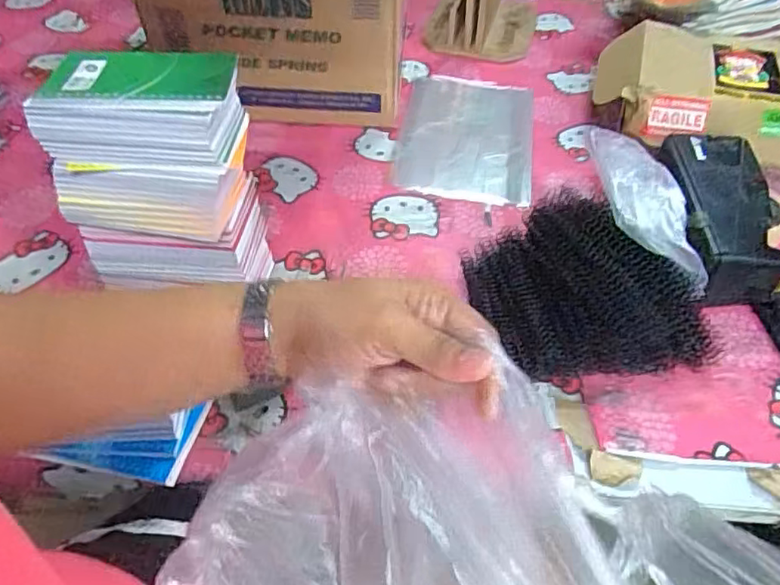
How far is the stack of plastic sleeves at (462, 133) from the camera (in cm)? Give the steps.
Edge pixels: (395, 141), (532, 141)
True size ~ 18.4 cm
Size in pixels = 532 - 395 = 137 px
Focal length ~ 600 px
Depth = focal length * true size / size in pixels = 600 * 18.4 / 137 = 80.6 cm
